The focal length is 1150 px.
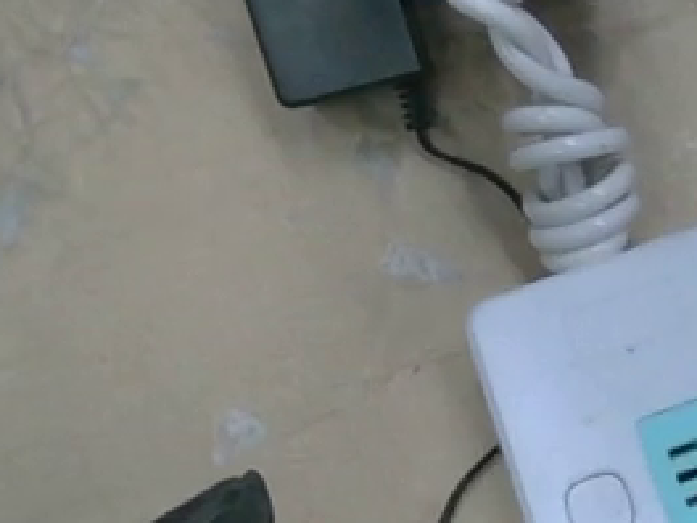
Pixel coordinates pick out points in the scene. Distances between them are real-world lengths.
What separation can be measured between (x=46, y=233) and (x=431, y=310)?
127 millimetres

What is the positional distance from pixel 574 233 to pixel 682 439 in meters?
0.06

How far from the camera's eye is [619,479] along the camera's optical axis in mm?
271

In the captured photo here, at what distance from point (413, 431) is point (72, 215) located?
0.13 metres

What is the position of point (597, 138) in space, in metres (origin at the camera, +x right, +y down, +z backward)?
(0.065, -0.032, -0.293)

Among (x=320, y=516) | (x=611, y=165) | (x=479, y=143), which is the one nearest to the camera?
(x=611, y=165)

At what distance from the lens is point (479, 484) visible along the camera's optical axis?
313 mm

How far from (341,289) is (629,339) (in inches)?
3.77

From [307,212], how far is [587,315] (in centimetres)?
10.4

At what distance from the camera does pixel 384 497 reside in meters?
0.32

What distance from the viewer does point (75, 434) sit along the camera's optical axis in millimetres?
353

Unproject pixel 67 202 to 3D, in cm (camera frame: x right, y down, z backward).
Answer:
(-8.5, -1.8, -38.2)

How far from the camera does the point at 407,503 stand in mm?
317

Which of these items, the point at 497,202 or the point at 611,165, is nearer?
the point at 611,165

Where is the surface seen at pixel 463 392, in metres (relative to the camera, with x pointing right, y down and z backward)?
(0.033, 0.037, -0.323)

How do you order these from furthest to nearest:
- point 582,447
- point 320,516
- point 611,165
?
point 320,516, point 611,165, point 582,447

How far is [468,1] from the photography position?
281 mm

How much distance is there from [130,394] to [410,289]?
0.09 metres

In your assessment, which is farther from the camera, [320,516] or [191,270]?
[191,270]

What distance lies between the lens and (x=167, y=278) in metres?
0.36

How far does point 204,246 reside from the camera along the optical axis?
0.36 meters

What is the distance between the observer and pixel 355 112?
14.35 inches

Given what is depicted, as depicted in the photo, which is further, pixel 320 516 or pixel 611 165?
pixel 320 516
